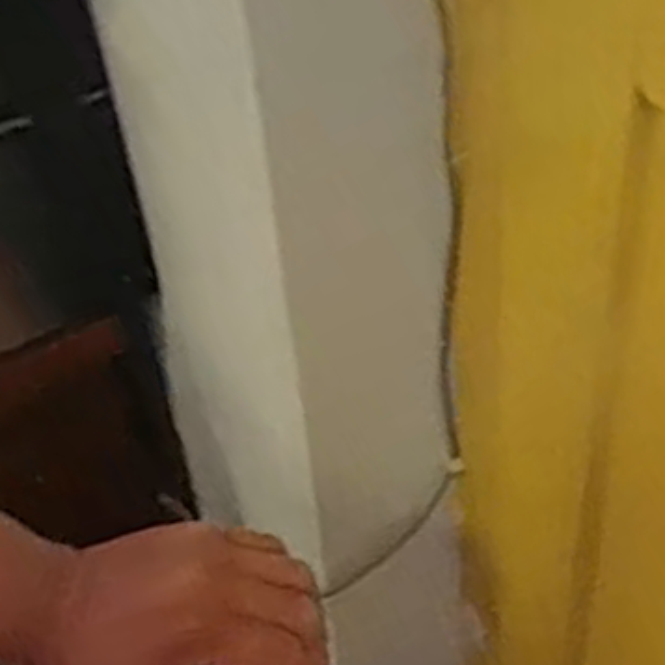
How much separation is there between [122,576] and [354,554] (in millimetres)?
271

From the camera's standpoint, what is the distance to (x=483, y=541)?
0.776 meters

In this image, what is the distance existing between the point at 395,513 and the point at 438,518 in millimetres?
28

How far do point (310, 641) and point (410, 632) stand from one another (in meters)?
0.297

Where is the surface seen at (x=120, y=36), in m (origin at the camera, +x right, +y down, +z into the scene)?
(-0.111, -0.156, 0.688)

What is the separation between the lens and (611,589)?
0.693m

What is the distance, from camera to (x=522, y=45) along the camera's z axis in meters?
0.521

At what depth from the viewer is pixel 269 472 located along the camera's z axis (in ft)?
2.938

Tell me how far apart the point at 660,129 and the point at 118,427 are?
517 millimetres

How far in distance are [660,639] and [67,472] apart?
443 millimetres

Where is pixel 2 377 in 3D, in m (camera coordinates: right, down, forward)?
(-0.214, 0.032, 0.827)

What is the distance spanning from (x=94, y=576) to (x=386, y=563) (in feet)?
0.922

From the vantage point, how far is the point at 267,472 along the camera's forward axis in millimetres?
895

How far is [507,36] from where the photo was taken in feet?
1.722

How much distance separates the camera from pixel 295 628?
21.14 inches

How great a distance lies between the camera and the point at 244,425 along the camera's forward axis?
866 millimetres

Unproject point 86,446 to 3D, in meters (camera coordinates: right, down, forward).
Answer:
(-0.172, 0.082, 0.880)

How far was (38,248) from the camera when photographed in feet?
3.124
